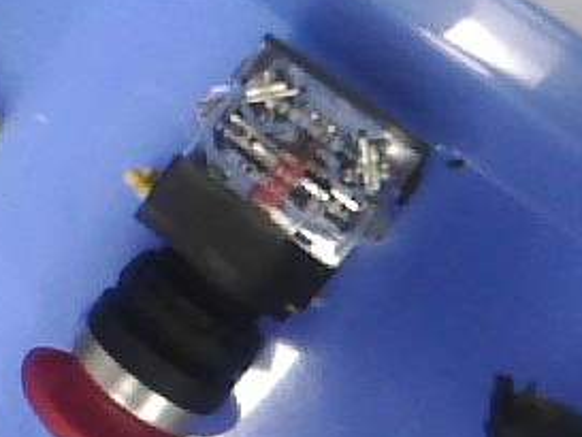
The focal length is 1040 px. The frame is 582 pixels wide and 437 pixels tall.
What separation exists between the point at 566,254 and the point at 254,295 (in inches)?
2.35

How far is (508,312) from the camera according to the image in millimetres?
201

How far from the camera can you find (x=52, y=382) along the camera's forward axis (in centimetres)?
18.1

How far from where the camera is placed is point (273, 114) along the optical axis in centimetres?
17.9

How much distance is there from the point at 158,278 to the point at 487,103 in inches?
2.45

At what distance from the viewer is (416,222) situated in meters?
0.203

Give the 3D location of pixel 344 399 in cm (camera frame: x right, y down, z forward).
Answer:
(1.0, 3.5, 20.6)

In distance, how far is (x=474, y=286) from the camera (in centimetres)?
20.1

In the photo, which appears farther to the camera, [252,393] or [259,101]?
[252,393]

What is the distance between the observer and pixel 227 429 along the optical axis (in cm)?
19.7

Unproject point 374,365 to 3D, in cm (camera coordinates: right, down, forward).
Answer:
(1.6, 2.8, 20.5)

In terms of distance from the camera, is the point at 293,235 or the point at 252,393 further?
the point at 252,393

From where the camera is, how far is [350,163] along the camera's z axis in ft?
0.582

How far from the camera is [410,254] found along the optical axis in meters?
0.203

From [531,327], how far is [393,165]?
0.150 feet

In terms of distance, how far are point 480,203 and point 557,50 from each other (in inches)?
1.50

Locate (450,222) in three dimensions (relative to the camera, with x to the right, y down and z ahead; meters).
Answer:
(0.029, 0.001, 0.202)

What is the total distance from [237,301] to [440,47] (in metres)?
0.054

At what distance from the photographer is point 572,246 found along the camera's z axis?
0.651 feet
